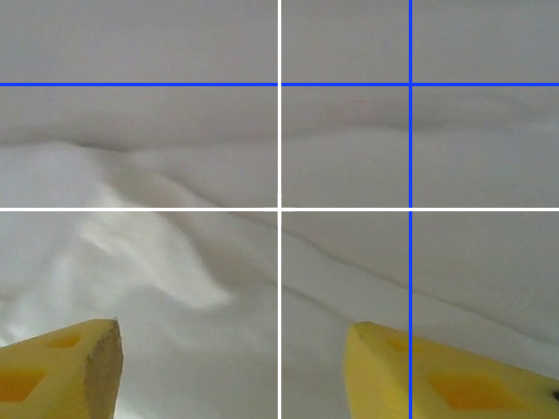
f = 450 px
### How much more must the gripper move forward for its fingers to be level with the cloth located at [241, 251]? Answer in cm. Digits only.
6.2

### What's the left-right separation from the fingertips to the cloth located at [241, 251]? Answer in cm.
right: 0.3

